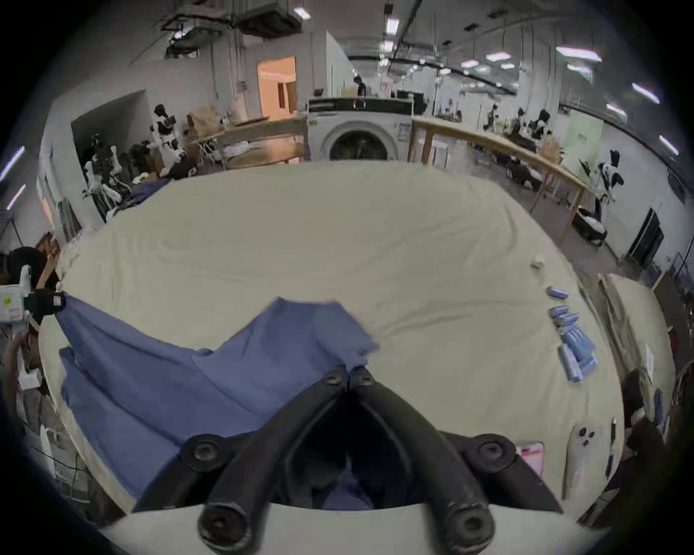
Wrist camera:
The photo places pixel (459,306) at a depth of two hundred seventy-two millimetres.
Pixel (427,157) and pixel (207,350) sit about one thousand three hundred forty-six millimetres from each other.
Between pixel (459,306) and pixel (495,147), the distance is one thousand two hundred fourteen millimetres.
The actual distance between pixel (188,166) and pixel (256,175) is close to three thousand three hundred ten millimetres.
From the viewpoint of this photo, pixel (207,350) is two hundred nineteen millimetres away.
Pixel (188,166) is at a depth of two thousand four hundred fifty-three millimetres.
